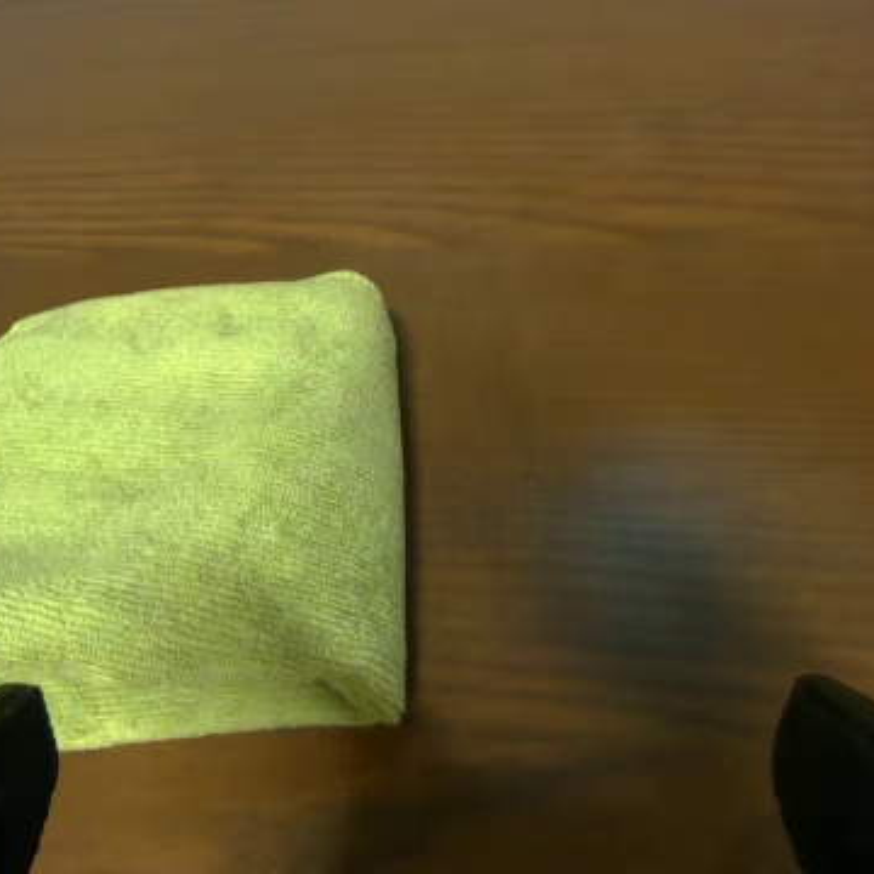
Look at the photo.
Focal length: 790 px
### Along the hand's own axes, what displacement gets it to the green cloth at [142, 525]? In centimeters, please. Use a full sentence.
The gripper should go 6.1 cm left, 2.9 cm down and 8.9 cm forward.

